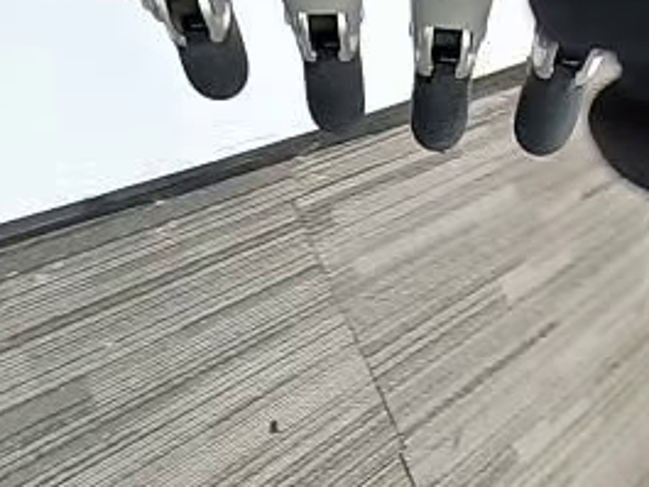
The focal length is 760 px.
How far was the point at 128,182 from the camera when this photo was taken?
663 millimetres

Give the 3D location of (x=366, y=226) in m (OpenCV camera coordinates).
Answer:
(0.047, -0.018, 0.842)

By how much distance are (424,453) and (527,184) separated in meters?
0.403

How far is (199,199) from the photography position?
74.1cm

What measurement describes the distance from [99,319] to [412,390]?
1.123ft

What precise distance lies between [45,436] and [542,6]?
0.616 m

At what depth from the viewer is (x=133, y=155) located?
2.055ft

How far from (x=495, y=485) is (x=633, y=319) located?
386mm

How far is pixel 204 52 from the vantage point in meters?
0.172

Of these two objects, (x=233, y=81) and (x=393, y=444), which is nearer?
(x=233, y=81)

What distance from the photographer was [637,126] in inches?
2.55

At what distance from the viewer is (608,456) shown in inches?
39.01

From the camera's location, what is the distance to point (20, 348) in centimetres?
62.1

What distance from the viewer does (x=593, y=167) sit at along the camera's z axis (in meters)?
1.112

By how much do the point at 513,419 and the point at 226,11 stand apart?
0.818 m

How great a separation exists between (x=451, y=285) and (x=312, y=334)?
20.9 cm

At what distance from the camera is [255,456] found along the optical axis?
705mm

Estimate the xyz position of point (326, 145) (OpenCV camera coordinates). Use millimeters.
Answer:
(4, -104, 840)

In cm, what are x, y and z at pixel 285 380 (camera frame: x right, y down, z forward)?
(-3.7, 13.4, 74.1)
